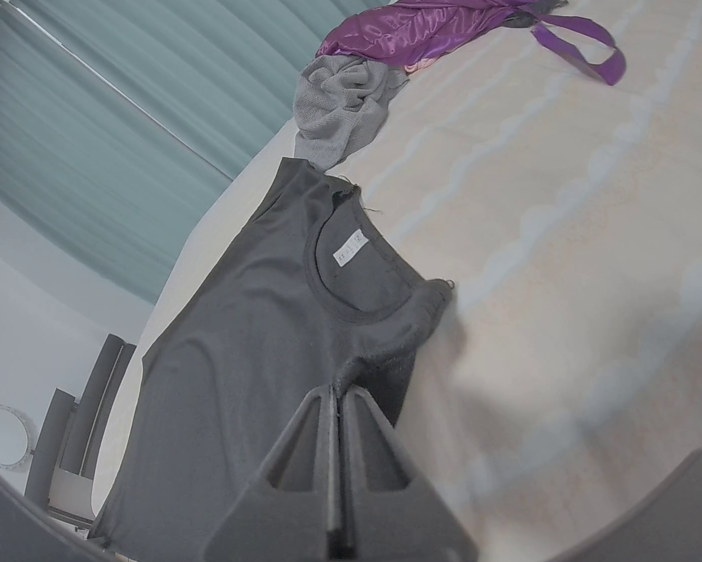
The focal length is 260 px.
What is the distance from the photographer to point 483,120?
0.182m

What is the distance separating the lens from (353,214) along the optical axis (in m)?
0.232

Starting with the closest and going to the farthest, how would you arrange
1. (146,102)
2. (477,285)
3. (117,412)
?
(477,285)
(117,412)
(146,102)

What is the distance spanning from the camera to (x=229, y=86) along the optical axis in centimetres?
113.8

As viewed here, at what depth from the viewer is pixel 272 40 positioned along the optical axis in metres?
1.014

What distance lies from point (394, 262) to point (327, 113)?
0.839 ft

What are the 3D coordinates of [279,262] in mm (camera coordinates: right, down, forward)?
(-82, -21, 291)

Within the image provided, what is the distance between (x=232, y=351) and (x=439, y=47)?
0.514 m

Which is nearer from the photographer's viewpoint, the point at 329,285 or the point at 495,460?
the point at 495,460

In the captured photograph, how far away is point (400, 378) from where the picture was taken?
0.121 m

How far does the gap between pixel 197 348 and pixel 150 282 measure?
2.351 meters

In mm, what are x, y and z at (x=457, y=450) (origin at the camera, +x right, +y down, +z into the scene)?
(46, 73, 99)

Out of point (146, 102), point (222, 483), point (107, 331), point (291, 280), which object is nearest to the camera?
point (222, 483)

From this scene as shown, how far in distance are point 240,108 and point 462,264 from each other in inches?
64.38

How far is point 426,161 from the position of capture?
0.207 meters

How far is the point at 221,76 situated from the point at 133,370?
1503 millimetres

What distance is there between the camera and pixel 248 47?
101.0 cm

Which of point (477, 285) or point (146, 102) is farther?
point (146, 102)

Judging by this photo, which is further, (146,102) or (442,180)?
(146,102)

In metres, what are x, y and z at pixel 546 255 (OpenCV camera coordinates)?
(0.095, -0.010, 0.110)

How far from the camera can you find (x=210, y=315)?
370 mm

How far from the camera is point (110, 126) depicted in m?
1.075

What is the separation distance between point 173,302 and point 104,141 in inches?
60.75
